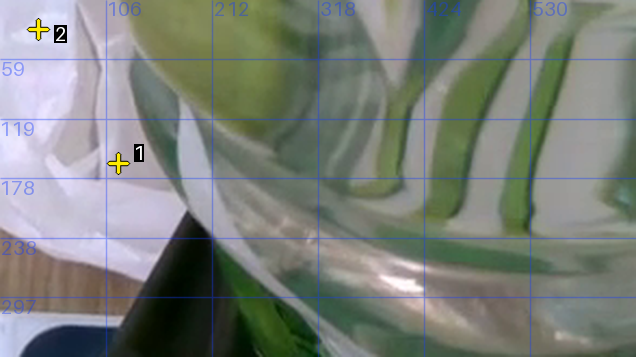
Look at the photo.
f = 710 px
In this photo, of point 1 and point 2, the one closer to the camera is point 2.
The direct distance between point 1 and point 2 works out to ten centimetres.
